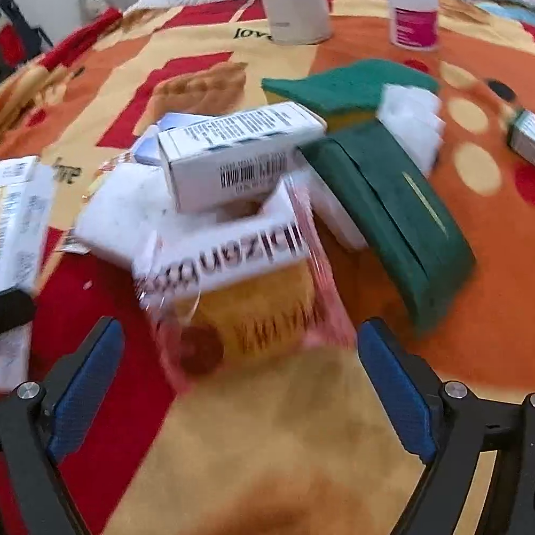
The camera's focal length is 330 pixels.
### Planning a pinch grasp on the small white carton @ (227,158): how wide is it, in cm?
4.0 centimeters

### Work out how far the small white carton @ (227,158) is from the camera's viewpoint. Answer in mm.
130 millimeters

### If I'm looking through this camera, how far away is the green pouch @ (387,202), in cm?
11.8 centimeters

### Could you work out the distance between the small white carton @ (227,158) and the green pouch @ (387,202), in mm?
66 millimeters

